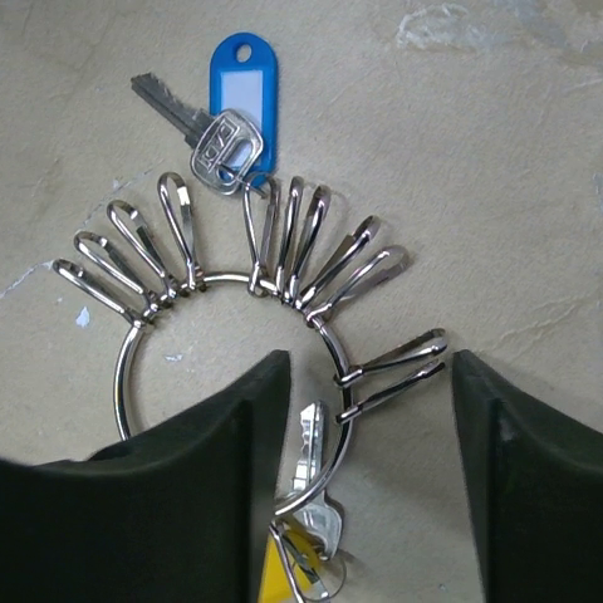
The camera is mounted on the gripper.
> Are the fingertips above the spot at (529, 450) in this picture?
Yes
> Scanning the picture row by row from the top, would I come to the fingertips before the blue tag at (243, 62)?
No
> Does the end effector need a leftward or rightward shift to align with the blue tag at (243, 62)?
Left
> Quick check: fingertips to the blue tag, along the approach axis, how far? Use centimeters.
7.7 cm
